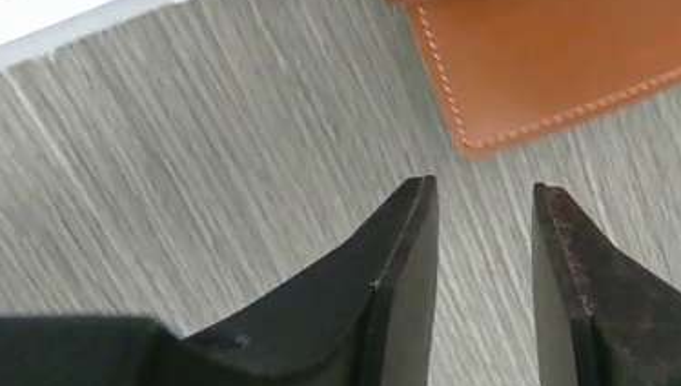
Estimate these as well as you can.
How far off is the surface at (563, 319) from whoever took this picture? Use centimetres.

The depth is 9.3 cm.

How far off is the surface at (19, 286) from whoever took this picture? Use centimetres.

The depth is 21.6 cm.

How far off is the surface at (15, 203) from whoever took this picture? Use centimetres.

The depth is 20.8 cm.

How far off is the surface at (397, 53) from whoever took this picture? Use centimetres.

The depth is 20.2 cm.

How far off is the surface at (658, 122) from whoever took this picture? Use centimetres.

The depth is 21.5 cm.

